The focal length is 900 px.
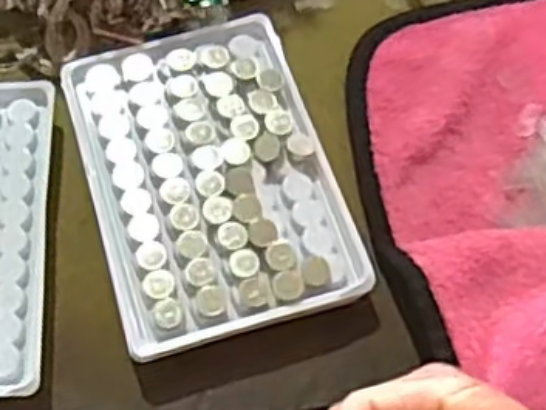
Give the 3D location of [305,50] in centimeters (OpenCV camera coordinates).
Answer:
(1.4, -7.0, 40.4)

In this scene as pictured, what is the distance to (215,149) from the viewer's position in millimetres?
361

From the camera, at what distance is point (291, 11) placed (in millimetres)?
414

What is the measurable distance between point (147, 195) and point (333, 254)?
0.248 feet

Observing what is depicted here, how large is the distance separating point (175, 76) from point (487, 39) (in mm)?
141

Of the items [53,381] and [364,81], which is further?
[364,81]

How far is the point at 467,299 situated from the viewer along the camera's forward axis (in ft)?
1.133

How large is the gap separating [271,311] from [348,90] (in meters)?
0.109

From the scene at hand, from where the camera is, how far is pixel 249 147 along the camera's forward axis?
36.3 centimetres

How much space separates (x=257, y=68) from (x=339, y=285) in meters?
0.097

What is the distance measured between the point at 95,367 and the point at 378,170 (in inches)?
5.44

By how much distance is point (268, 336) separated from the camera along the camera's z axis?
357 millimetres

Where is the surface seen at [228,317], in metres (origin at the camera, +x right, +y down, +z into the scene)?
(-0.017, 0.042, 0.344)

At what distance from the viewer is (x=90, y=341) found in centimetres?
35.0

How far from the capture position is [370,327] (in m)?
0.359

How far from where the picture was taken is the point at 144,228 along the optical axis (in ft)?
1.142

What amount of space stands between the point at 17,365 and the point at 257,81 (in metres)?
0.148

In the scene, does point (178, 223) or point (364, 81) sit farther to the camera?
point (364, 81)

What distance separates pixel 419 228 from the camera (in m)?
0.372

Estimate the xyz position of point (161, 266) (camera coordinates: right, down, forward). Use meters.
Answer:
(-0.042, 0.023, 0.342)

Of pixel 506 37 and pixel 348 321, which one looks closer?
pixel 348 321
